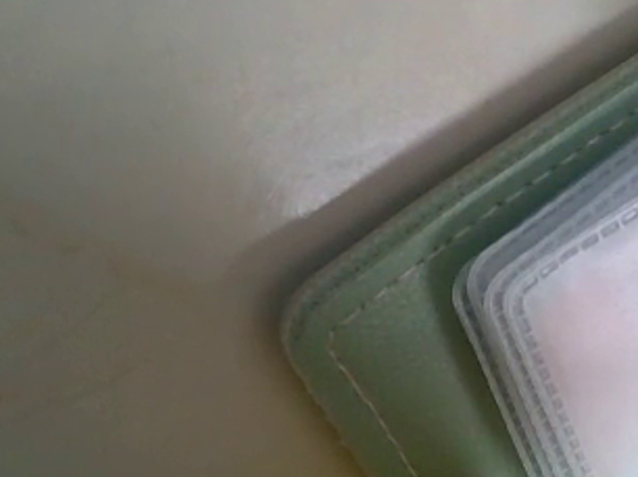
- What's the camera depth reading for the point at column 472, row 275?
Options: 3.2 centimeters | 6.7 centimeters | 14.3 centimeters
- 6.7 centimeters
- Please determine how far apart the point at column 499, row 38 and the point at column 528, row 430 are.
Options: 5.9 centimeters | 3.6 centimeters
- 3.6 centimeters
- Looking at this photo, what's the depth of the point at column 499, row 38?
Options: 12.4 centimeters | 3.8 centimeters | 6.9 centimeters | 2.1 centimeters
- 6.9 centimeters
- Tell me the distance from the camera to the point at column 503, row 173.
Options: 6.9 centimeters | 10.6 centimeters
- 6.9 centimeters
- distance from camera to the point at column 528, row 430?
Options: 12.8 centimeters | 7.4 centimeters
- 7.4 centimeters
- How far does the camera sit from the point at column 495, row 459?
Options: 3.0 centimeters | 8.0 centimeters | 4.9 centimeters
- 8.0 centimeters
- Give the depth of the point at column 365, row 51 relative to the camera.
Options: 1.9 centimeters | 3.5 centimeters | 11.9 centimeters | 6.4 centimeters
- 6.4 centimeters
